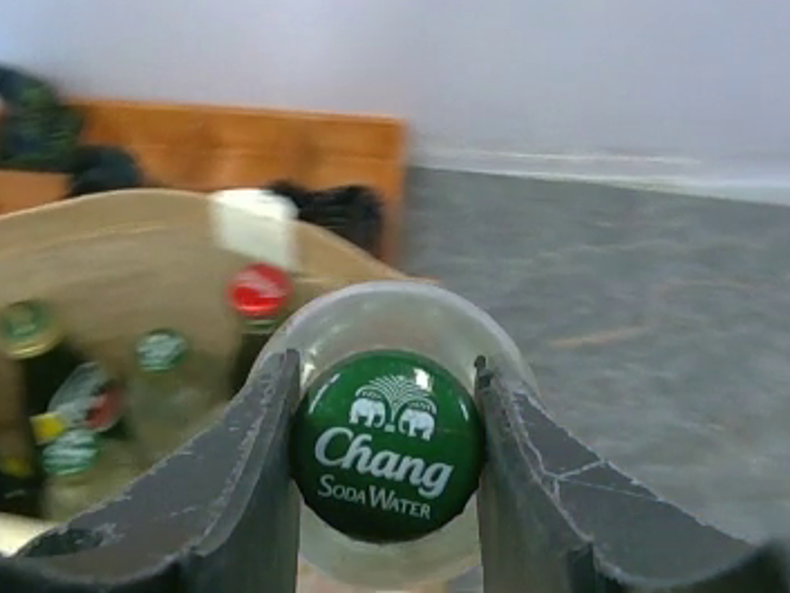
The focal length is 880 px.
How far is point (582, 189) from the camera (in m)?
0.748
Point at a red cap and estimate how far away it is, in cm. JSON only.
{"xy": [260, 289], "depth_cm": 39.2}
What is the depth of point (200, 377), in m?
0.489
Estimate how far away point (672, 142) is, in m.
0.739
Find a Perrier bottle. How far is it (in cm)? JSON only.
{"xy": [81, 437], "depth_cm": 46.2}
